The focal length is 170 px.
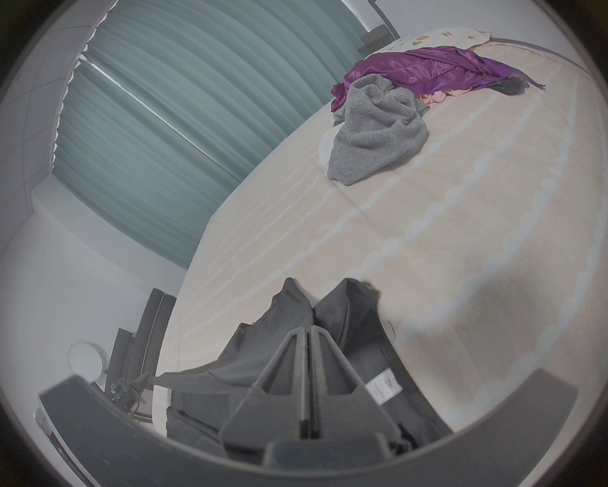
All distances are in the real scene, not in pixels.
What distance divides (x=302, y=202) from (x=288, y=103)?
124.8cm

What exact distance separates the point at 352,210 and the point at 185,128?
1.608 meters

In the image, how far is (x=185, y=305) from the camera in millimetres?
559

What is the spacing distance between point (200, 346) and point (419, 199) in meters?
0.498

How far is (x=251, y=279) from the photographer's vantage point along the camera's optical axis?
0.312 meters

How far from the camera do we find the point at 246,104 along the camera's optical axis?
1.024 meters

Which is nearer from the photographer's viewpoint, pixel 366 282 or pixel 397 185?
pixel 366 282

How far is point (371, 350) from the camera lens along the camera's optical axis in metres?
0.119

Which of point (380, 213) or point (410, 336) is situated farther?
point (380, 213)

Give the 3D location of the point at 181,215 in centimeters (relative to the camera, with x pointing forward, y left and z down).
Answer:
(157.8, 134.4, -30.4)

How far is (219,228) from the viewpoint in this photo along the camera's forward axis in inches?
31.66

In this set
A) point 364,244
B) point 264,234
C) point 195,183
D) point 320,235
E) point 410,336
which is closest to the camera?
point 410,336

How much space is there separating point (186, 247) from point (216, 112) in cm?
161.3

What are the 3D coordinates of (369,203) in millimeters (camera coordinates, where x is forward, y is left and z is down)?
(212, -87, -53)

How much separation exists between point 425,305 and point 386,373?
0.062 meters

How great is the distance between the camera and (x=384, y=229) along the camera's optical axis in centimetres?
17.7

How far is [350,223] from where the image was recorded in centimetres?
21.7

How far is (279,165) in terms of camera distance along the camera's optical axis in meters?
0.641

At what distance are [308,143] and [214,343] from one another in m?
0.658

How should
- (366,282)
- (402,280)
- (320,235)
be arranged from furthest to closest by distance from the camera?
(320,235), (366,282), (402,280)

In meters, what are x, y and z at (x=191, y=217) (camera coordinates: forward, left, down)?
(1.613, 1.237, -0.282)

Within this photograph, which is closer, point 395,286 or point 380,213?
point 395,286

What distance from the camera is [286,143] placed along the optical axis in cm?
89.2
